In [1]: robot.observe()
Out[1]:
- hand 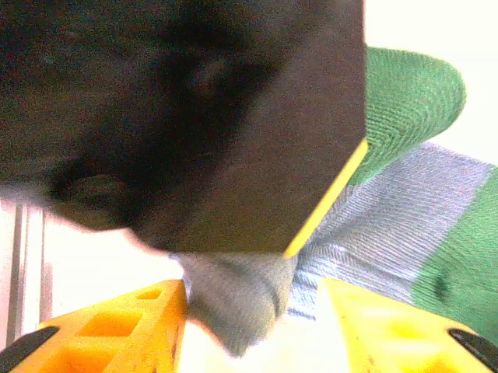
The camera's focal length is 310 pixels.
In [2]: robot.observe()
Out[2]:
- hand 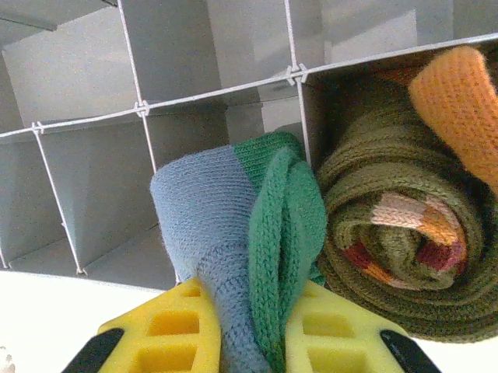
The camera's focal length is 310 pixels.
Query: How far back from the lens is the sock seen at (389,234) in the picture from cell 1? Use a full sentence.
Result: The camera is separated from the sock seen at (389,234) in the picture from cell 1 by 11.0cm.
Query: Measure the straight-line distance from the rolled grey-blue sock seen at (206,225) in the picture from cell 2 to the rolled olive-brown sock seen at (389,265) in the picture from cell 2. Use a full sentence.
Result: The estimated distance from the rolled olive-brown sock seen at (389,265) in the picture from cell 2 to the rolled grey-blue sock seen at (206,225) in the picture from cell 2 is 5.5cm.
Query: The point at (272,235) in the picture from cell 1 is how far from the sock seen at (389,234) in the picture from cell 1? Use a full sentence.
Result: Taking depth into account, the sock seen at (389,234) in the picture from cell 1 and the point at (272,235) in the picture from cell 1 are 6.5cm apart.
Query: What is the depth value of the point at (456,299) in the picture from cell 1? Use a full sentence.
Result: The camera sees the point at (456,299) in the picture from cell 1 at a depth of 10.2cm.
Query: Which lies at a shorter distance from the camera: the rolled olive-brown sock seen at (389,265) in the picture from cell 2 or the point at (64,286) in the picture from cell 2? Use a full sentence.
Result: Of the two, the rolled olive-brown sock seen at (389,265) in the picture from cell 2 and the point at (64,286) in the picture from cell 2, the one nearest the camera is the rolled olive-brown sock seen at (389,265) in the picture from cell 2.
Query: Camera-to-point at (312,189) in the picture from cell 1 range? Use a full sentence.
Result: The estimated depth of the point at (312,189) in the picture from cell 1 from the camera is 6.6cm.
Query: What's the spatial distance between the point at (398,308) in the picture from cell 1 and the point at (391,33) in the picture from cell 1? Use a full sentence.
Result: The distance separating the point at (398,308) in the picture from cell 1 and the point at (391,33) in the picture from cell 1 is roughly 12.8cm.
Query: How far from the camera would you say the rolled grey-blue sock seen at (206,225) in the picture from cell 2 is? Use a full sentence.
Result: From where the picture was taken, the rolled grey-blue sock seen at (206,225) in the picture from cell 2 is about 8.4cm away.
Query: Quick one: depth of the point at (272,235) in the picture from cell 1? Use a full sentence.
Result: Along the camera's viewing axis, the point at (272,235) in the picture from cell 1 is 6.5cm out.
